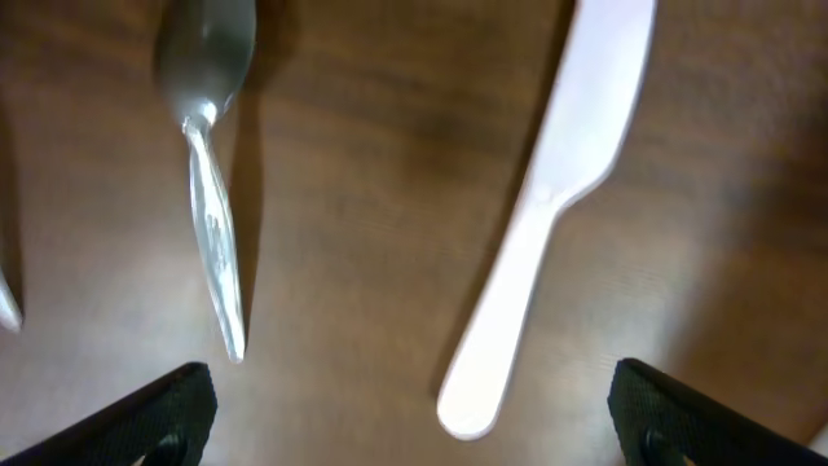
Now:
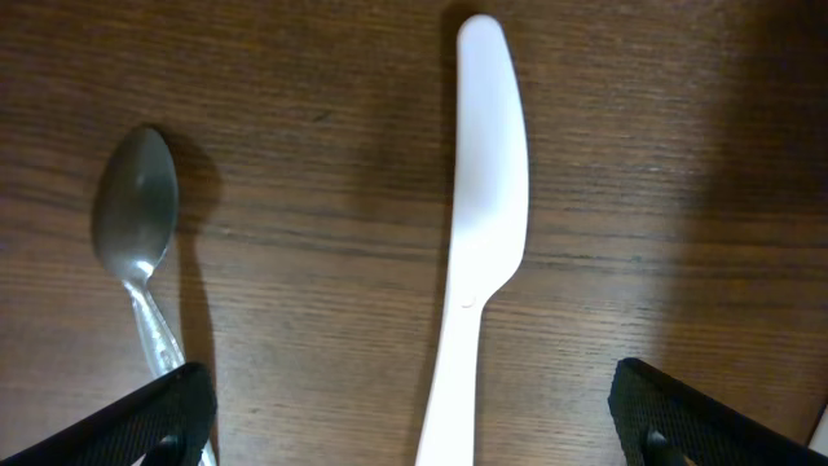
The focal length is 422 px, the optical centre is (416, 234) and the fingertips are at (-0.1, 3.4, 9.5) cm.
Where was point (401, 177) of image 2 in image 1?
[503, 50]
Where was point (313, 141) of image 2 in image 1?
out of view
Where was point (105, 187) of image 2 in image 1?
[171, 13]
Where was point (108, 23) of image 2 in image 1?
out of view
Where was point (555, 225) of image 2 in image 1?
[654, 133]
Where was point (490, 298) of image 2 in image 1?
[565, 205]
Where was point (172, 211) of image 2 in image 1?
[246, 56]
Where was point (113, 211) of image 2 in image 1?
[177, 43]
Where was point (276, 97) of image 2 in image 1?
out of view
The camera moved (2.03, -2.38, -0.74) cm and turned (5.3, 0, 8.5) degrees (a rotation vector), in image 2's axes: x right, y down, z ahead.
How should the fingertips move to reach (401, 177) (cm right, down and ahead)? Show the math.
Same point in image 1: (503, 50)
Lens distortion: small
Corrected for the turn = (503, 50) rotated by (-5.3, 0, -8.5) degrees = (476, 84)
Shift in y = 84 − 177 = -93 px
Pixels from centre = 84 − 234 = -150 px
Depth = (focal length × move down − pixels from centre × move ahead) ÷ shift = (422 × (-2.38) − (-150) × (-0.74)) ÷ (-93) = (-1004.36 − 111) ÷ (-93) = -1115.36 ÷ (-93) = 12.0 cm
Right of the camera = (x − centre x) × depth ÷ focal length = (401 − 416) × 12.0 ÷ 422 = -0.4 cm
Down from the camera = (y − centre y) × depth ÷ focal length = (177 − 234) × 12.0 ÷ 422 = -1.6 cm
Offset = (right, down, depth) − fingertips = (-0.4, -1.6, 12.0) − (-0.1, 3.4, 9.5) = (-0.3, -5.0, 2.5) cm
Would the fingertips close on that exact spot? no
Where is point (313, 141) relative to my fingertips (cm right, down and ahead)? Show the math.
Same point in image 1: out of view, so can't triangulate
Depth ≈ 12.2 cm
Right of the camera = (x − centre x) × depth ÷ focal length = (313 − 416) × 12.2 ÷ 422 = -3.0 cm
Down from the camera = (y − centre y) × depth ÷ focal length = (141 − 234) × 12.2 ÷ 422 = -2.7 cm
Offset = (right, down, depth) − fingertips = (-3.0, -2.7, 12.2) − (-0.1, 3.4, 9.5) = (-2.9, -6.1, 2.7) cm
Would the fingertips close on that exact spot? no
